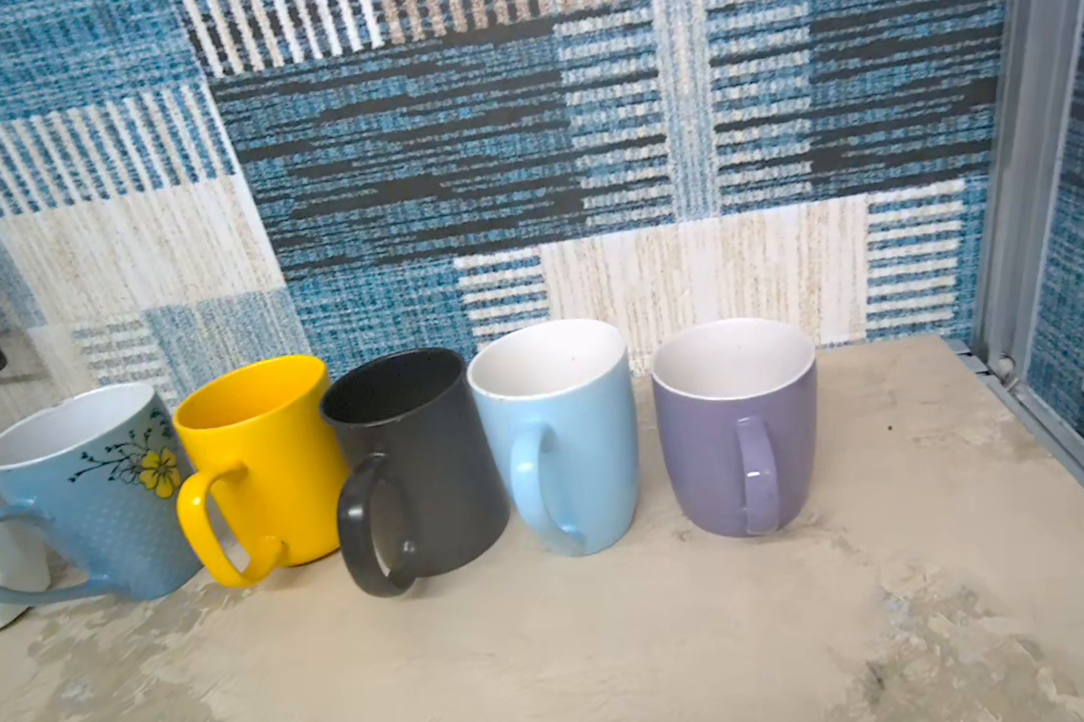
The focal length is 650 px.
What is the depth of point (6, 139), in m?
0.48
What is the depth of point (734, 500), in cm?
32.9
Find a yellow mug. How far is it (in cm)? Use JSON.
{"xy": [266, 457], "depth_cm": 34.5}
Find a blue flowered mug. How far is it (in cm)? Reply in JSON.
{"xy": [90, 497], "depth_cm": 33.8}
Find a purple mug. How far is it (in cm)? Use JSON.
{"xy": [733, 429], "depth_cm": 30.6}
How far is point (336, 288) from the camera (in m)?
0.53
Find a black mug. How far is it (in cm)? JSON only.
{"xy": [418, 457], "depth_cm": 32.6}
